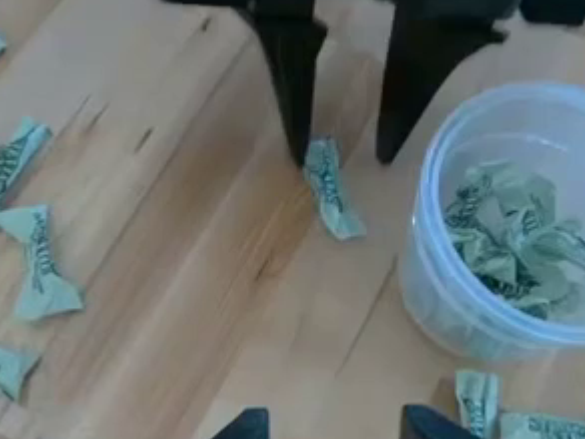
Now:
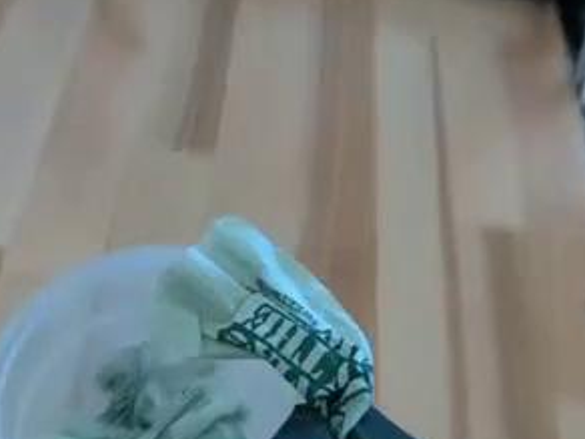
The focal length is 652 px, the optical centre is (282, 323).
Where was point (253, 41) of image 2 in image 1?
out of view
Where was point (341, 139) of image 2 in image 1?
out of view
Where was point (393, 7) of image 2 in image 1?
out of view
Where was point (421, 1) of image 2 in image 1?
out of view
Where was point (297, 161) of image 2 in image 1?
out of view
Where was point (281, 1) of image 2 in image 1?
out of view
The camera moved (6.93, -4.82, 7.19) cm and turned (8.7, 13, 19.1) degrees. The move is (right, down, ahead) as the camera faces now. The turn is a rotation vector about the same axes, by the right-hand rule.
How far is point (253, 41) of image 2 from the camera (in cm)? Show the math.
Match in image 1: out of view, so can't triangulate
Estimated depth ~ 40.3 cm
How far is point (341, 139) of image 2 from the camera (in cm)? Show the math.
Match in image 1: out of view, so can't triangulate
Estimated depth ~ 37.5 cm
